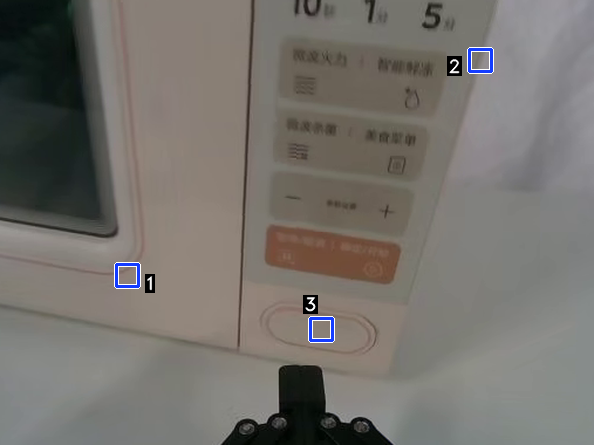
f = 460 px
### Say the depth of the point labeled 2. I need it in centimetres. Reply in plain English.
In this image, the depth of the point labeled 2 is roughly 15.8 cm.

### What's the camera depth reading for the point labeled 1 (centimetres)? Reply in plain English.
The point labeled 1 has a depth from the camera of 23.2 cm.

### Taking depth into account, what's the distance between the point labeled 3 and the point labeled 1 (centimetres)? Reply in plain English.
The Euclidean distance from the point labeled 3 to the point labeled 1 measures 10.2 cm.

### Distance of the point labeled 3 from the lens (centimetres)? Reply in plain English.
From the viewpoint of this photo, the point labeled 3 is 23.2 cm away.

